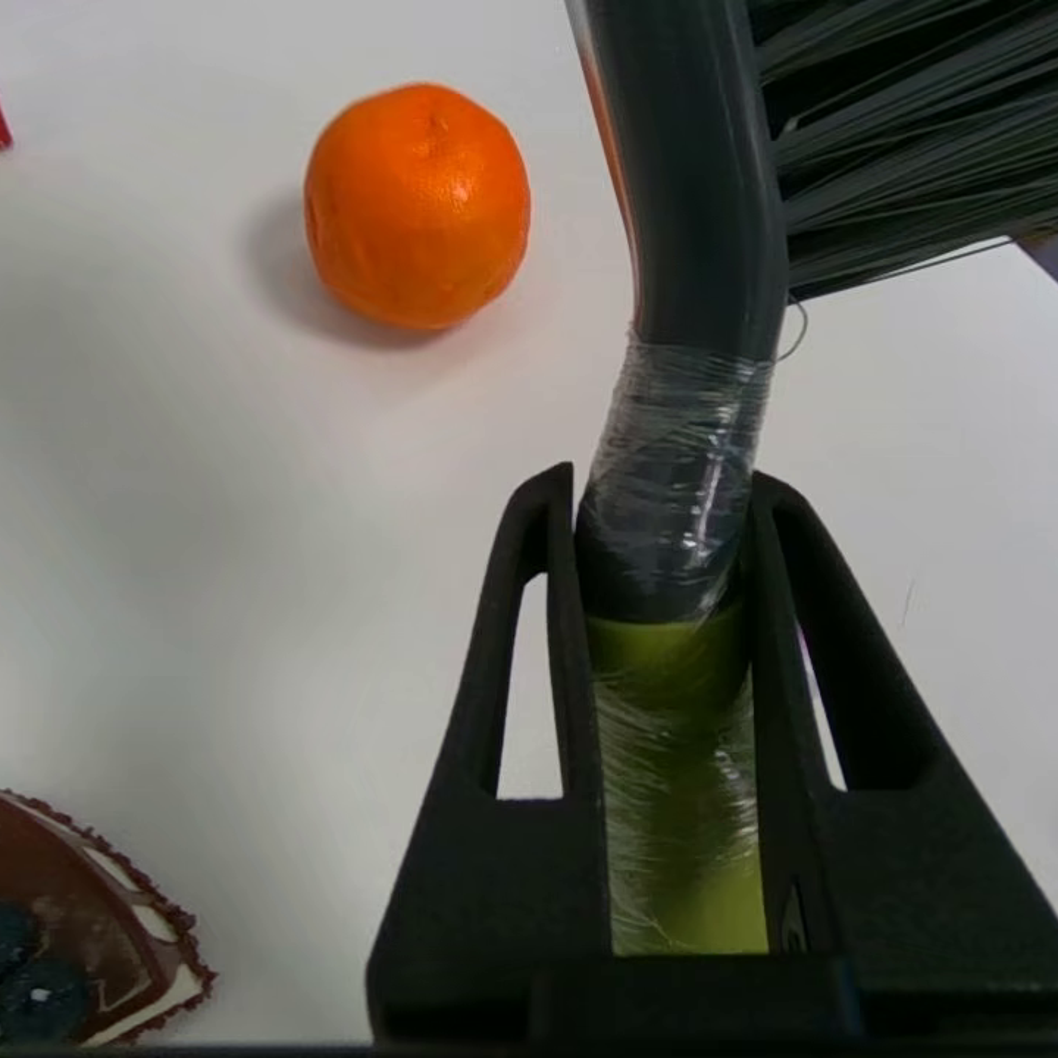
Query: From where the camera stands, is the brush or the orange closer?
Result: the brush
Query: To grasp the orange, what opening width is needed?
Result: around 7.0 centimeters
